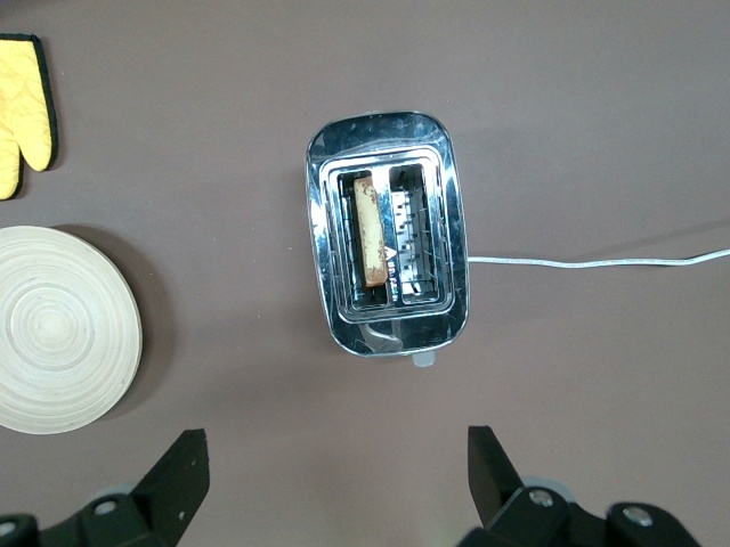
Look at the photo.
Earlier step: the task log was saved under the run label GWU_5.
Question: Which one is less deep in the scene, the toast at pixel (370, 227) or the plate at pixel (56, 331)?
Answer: toast

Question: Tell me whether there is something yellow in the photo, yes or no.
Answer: Yes, there is something yellow in the photo.

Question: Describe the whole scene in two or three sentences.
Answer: A shiny metal toaster with a slice of bread in one of its two slots sits on a plain grey-brown surface, with a white cord running off to the right. On the left are a round, cream-coloured ridged disc and part of a yellow oven mitt with dark trim. Two black gripper fingers reach in from the bottom edge.

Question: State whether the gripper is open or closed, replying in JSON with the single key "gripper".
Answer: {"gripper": "open"}

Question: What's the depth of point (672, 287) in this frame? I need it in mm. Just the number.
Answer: 623

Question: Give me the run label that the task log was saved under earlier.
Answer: The task log was saved under the run label GWU_5.

